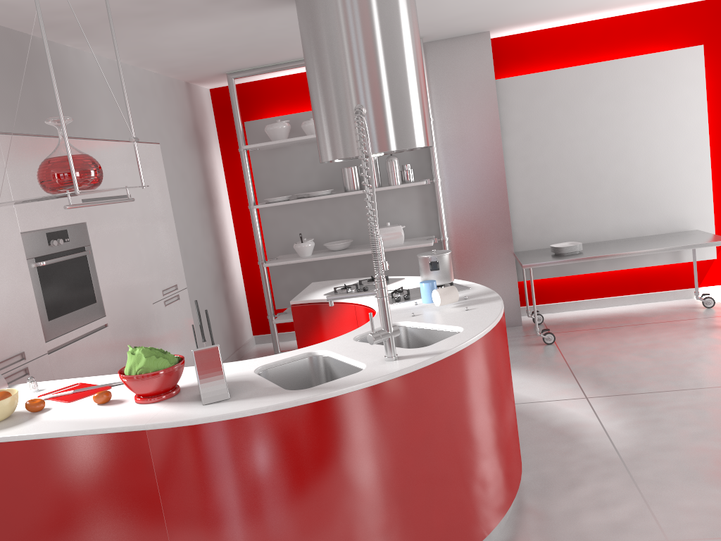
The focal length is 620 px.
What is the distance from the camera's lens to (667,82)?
5242 mm

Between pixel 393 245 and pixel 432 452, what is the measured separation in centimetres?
328

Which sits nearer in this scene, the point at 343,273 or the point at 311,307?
the point at 311,307

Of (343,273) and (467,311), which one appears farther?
(343,273)

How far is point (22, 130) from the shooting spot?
3366 millimetres

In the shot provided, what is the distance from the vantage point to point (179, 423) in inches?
77.0

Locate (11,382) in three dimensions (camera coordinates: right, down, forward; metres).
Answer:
(-1.71, 0.55, 3.06)

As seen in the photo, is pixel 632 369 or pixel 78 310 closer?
pixel 78 310

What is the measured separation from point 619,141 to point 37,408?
488cm

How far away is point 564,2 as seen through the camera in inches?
184

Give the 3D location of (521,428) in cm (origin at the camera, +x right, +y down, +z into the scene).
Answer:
(92, 91, 358)

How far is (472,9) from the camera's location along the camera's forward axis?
4.47 metres

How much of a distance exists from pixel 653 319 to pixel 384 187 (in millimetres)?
2548

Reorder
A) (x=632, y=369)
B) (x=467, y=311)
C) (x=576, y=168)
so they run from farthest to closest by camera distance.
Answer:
(x=576, y=168) → (x=632, y=369) → (x=467, y=311)

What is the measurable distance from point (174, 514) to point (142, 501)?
0.37 feet

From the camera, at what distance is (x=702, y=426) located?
3282 millimetres

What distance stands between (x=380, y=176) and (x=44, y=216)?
2.71 m

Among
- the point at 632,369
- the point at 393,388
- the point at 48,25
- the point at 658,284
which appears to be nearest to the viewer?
the point at 393,388

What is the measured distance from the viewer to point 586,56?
5.58 m

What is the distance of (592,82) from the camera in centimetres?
533

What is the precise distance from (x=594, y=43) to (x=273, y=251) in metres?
3.47

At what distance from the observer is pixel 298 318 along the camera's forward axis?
3722 mm

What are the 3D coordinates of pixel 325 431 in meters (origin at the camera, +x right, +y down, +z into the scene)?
(-0.11, 0.52, 2.02)
